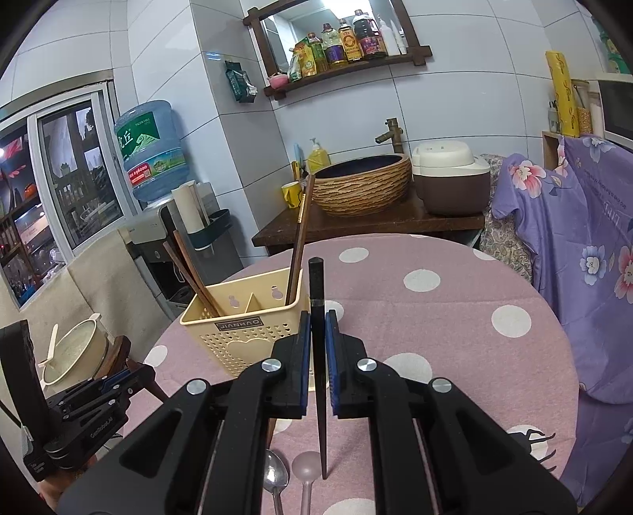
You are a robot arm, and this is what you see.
Does the gap between the lens and the black chopstick @ (317,356) exceed 200 mm? Answer yes or no.
no
I'd like the distance from the camera to the spot at pixel (343,318). [millimetres] Answer in a sentence.
It's about 399 mm away.
So which is further, the spot at pixel (499,218) or the spot at pixel (141,251)? Answer in a sentence.
The spot at pixel (141,251) sits farther back.
Is the spot at pixel (148,199) or the spot at pixel (332,83) the nearer one? Tell me briefly.
the spot at pixel (148,199)
For the spot at pixel (351,239) and the spot at pixel (270,245), whose distance to the camera is larger? Answer in a sentence.
It would be the spot at pixel (270,245).
